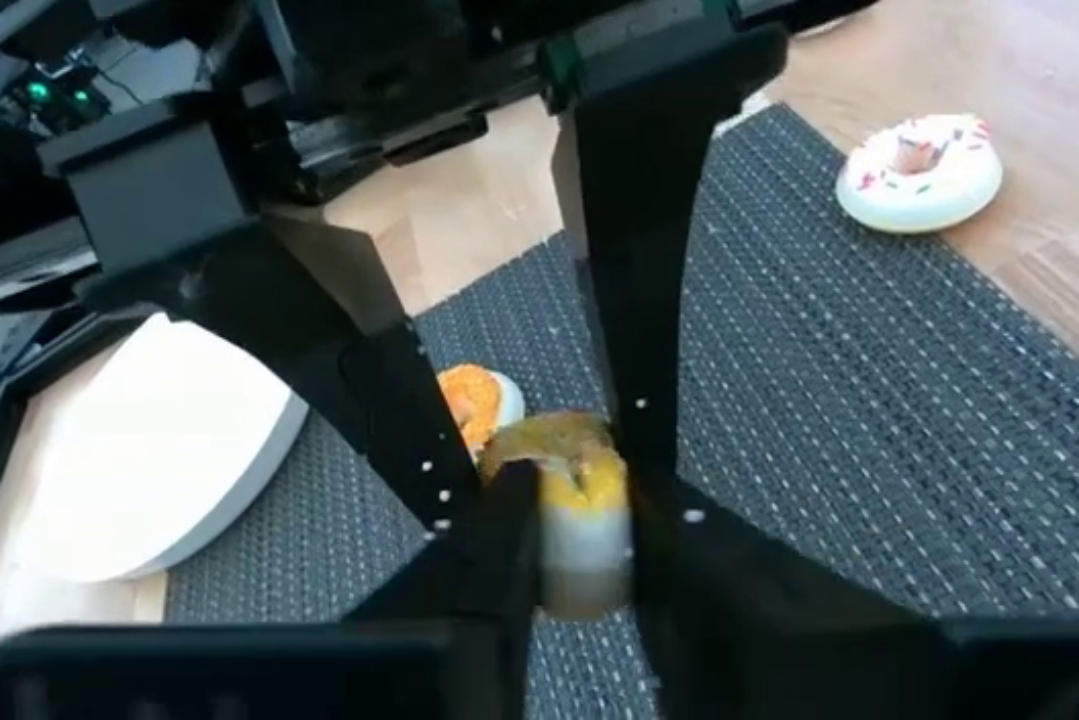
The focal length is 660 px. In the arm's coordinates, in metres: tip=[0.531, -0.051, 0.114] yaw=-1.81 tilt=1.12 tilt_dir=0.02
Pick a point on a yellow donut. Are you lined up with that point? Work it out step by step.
Yellow donut: pixel (560, 520)
Where the gripper would land if lowered vertically: (571, 474)
Gap right in the image ≈ 0.004 m
Gap up in the image ≈ -0.016 m
Image right, in the arm's axes = (cos(yaw), sin(yaw)) = (cos(-1.81), sin(-1.81)) = (-0.237, -0.972)
Image up, in the arm's axes = (-sin(yaw), cos(yaw)) = (0.972, -0.237)
Move = gap right × image right + gap up × image up = 0.004 × (-0.237, -0.972) + (-0.016) × (0.972, -0.237) = (-0.017, 0.000) m
Goal = tip + move = (0.531, -0.051) + (-0.017, 0.000) = (0.514, -0.051) m
Length of the move = √((-0.017)² + 0.000²) = 0.017 m
Lined up (within 0.02 m)? 0.017 < 0.02, so yes
